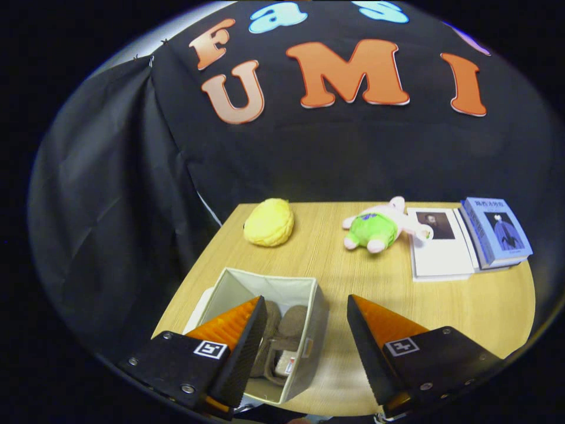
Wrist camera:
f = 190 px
### Distance of the surface at 180,187 from the lens, in metres? Reply in plain English.
The surface at 180,187 appears at a camera distance of 0.935m.

### Give me the range from the camera to the surface at 341,276. Report lengths in metres. Reply in plain English.
From the viewpoint of this photo, the surface at 341,276 is 0.447m away.

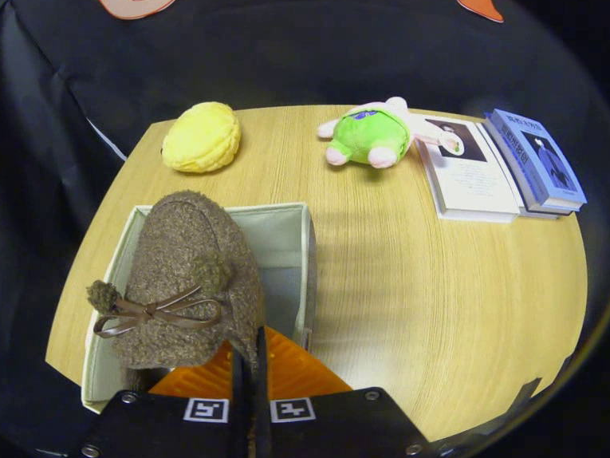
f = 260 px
### Distance of the surface at 427,208 from the lens, in metres? Reply in plain English.
The surface at 427,208 appears at a camera distance of 0.406m.

### Give me the range from the camera to the surface at 89,239. Report lengths in metres. Reply in plain English.
From the viewpoint of this photo, the surface at 89,239 is 0.442m away.

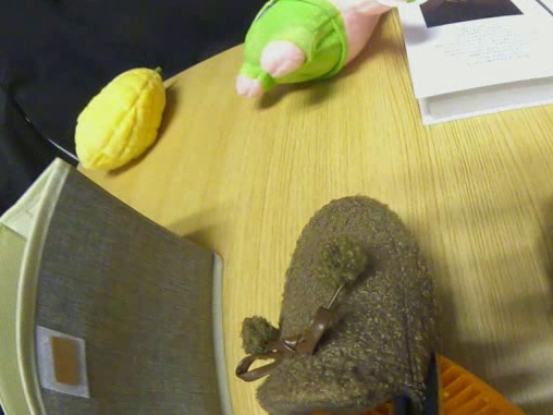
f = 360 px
### Distance of the surface at 159,228 from the lens, in metres? Reply in plain English.
The surface at 159,228 appears at a camera distance of 0.265m.

### Give me the range from the camera to the surface at 471,338. Report lengths in metres. Reply in plain English.
From the viewpoint of this photo, the surface at 471,338 is 0.182m away.

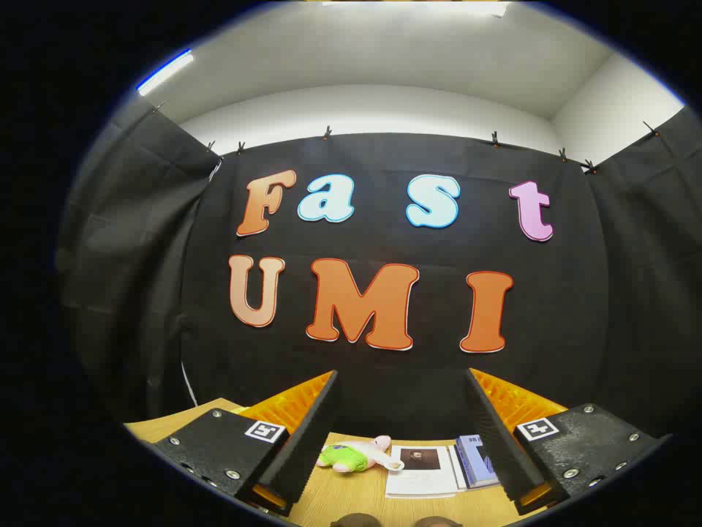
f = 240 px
### Distance of the surface at 606,231 from the lens, in metres? Reply in plain English.
The surface at 606,231 appears at a camera distance of 0.648m.

### Give me the range from the camera to the surface at 390,348. Report lengths in metres. Reply in plain English.
From the viewpoint of this photo, the surface at 390,348 is 0.732m away.

